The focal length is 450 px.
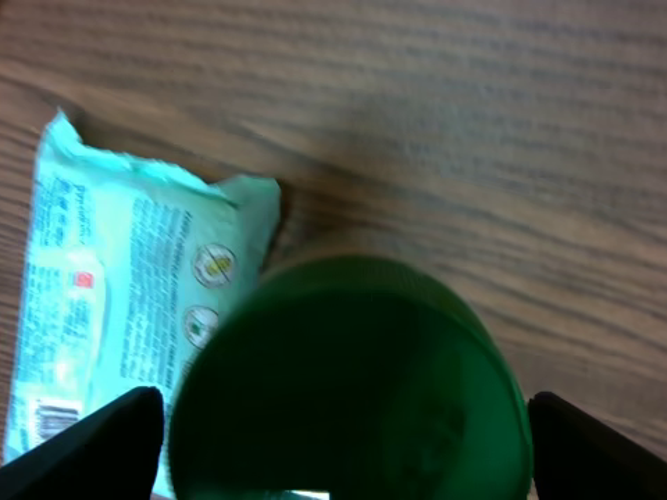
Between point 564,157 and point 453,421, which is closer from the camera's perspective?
point 453,421

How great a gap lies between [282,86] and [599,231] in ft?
0.39

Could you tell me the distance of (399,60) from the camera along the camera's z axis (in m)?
0.15

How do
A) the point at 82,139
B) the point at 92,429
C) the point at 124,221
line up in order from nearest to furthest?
1. the point at 92,429
2. the point at 124,221
3. the point at 82,139

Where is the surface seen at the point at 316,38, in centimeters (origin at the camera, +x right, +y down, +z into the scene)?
(-0.6, -7.0, 14.9)

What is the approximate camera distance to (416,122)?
151mm

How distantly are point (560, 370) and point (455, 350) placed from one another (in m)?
0.11

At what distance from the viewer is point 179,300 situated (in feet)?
0.45

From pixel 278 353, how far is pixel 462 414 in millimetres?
34

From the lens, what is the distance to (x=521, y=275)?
0.15 meters

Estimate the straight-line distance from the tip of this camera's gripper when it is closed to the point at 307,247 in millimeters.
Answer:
74

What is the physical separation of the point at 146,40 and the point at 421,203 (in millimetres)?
108

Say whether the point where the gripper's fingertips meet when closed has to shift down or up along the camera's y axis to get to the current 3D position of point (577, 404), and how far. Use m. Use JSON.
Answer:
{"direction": "down", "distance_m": 0.022}

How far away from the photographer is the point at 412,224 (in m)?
0.16

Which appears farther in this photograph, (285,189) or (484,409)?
(285,189)

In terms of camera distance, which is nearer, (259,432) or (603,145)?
(259,432)

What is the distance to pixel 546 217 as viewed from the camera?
0.498 feet

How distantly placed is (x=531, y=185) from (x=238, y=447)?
0.12m

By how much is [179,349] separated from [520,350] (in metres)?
0.12

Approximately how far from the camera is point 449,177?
0.500ft

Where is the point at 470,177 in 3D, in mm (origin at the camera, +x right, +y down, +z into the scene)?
(47, -25, 152)

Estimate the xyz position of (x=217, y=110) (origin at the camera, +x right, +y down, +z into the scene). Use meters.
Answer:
(-0.040, -0.048, 0.155)

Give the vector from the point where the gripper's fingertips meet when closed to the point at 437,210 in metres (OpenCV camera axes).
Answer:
(0.033, -0.048, 0.059)

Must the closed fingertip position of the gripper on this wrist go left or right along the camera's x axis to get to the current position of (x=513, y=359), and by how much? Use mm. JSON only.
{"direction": "right", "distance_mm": 62}

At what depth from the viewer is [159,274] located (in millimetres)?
138

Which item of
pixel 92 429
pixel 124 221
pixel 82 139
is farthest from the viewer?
pixel 82 139

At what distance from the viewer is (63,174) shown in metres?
0.14
